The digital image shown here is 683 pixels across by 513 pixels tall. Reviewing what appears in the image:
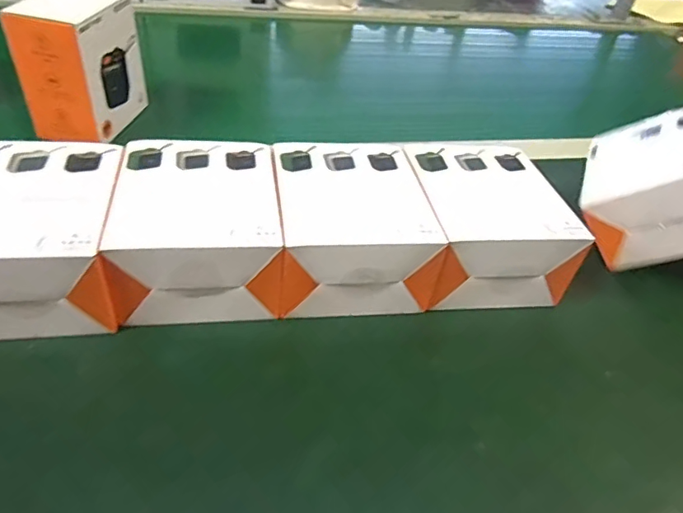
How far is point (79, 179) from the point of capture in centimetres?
29.7

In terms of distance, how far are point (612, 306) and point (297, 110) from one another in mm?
690

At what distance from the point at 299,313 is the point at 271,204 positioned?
0.073 meters

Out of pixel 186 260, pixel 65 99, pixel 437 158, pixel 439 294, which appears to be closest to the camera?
pixel 186 260

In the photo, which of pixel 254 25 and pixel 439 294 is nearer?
pixel 439 294

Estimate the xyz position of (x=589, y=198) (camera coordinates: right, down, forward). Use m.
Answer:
(0.186, -0.044, 0.382)

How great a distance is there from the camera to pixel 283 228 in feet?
0.957

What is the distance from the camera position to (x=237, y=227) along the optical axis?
11.22 inches

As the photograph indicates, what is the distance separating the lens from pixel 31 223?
265mm

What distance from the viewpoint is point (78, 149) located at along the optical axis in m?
0.317

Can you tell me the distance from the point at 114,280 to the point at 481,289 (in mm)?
228

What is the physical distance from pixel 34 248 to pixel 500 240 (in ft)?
0.856

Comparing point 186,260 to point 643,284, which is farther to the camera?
point 643,284

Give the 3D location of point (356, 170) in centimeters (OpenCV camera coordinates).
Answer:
(1.0, -5.9, 34.5)

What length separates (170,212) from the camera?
11.39 inches

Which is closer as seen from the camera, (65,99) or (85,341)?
(85,341)

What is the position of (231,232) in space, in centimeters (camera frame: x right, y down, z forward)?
(-6.2, -1.4, 28.1)

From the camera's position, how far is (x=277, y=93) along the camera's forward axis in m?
0.890

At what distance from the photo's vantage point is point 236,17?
0.762m

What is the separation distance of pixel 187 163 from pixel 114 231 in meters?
0.075

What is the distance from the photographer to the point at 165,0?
72.4 cm

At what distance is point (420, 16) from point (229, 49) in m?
0.322

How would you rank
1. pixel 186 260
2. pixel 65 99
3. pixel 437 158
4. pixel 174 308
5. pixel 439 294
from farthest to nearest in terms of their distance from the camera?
pixel 65 99, pixel 437 158, pixel 439 294, pixel 174 308, pixel 186 260
